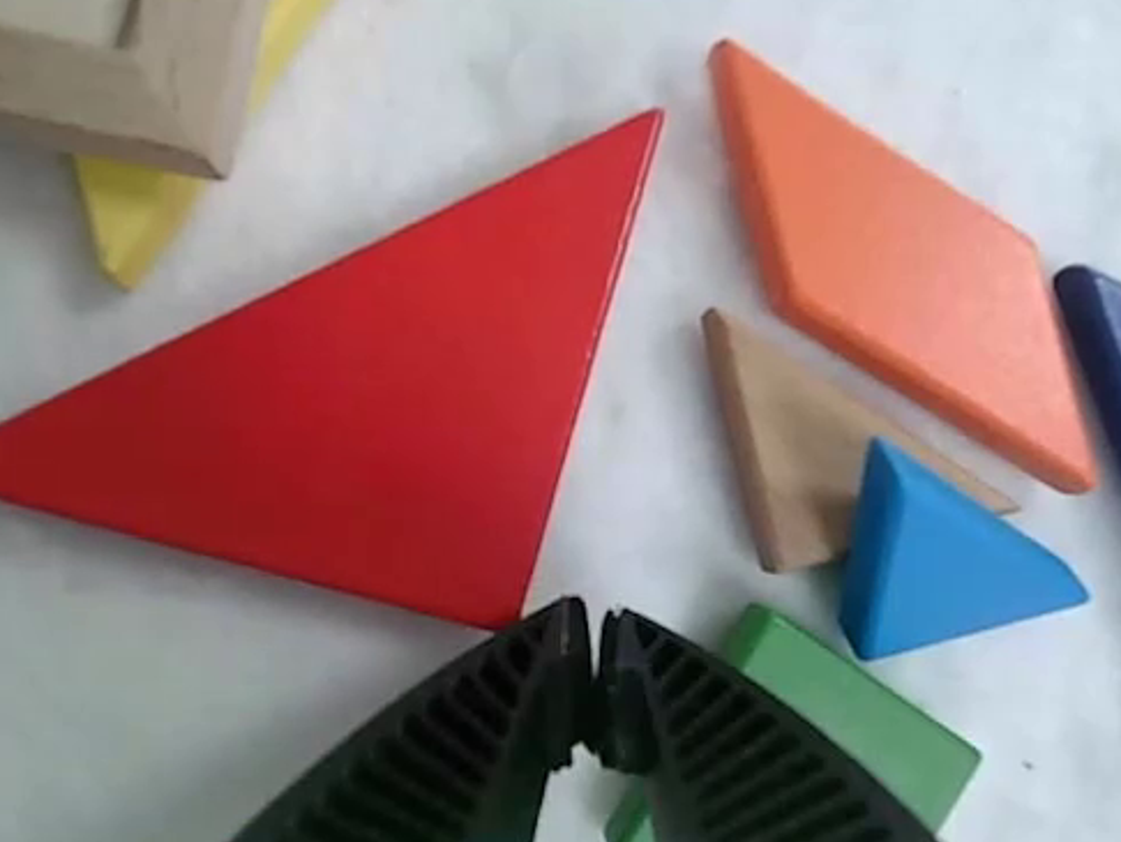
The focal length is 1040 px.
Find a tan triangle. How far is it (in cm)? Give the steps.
Position in the image: (783, 446)
Edge pixels: (763, 564), (863, 406)
Apparent size = sqrt((863 - 763)^2 + (564 - 406)^2) = 187 px
True size ≈ 2.3 cm
Depth = focal length * true size / apparent size = 1040 * 2.3 / 187 = 12.8 cm
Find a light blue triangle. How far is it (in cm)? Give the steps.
Position in the image: (935, 559)
Edge pixels: (887, 655), (988, 509)
Apparent size = sqrt((988 - 887)^2 + (655 - 509)^2) = 178 px
True size ≈ 2.1 cm
Depth = focal length * true size / apparent size = 1040 * 2.1 / 178 = 12.3 cm
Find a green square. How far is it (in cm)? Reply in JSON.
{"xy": [863, 730], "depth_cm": 12.4}
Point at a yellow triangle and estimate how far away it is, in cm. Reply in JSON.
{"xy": [134, 238], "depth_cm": 11.6}
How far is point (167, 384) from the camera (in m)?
0.112
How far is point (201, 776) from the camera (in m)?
0.123
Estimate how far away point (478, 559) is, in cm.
11.8
